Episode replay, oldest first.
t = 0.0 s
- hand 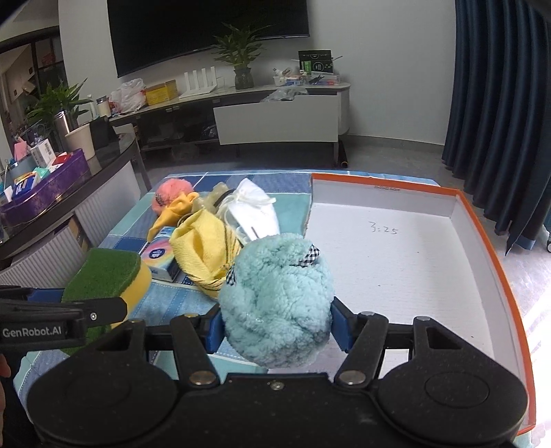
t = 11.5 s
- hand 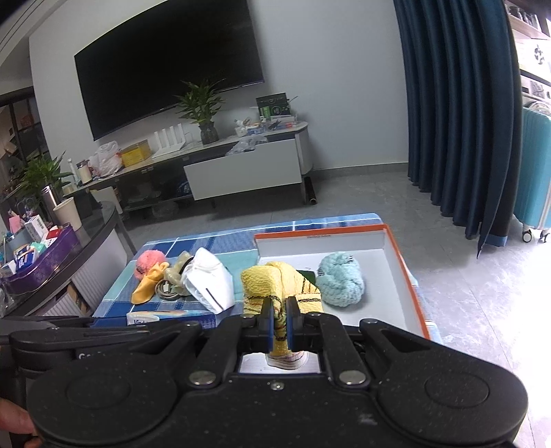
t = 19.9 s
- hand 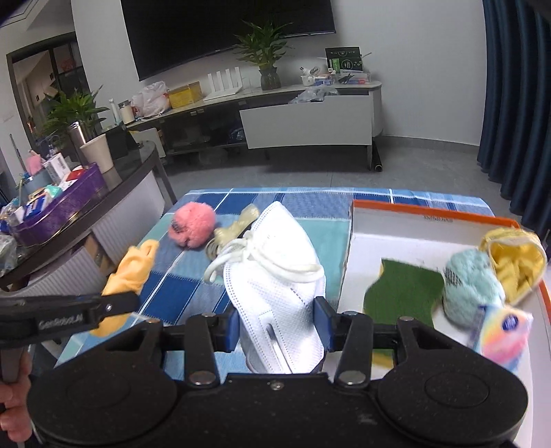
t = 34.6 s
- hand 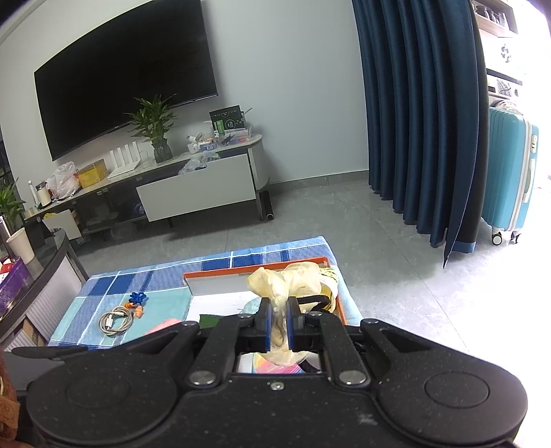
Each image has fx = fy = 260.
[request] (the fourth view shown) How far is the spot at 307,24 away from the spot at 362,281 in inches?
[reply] 57.2 in
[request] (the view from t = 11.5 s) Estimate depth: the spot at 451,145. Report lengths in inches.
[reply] 36.1 in
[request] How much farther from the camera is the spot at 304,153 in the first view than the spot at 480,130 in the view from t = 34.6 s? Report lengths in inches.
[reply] 31.6 in
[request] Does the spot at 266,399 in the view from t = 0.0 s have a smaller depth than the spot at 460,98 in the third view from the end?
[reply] yep
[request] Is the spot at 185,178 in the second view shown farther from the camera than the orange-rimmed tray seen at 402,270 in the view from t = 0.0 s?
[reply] yep
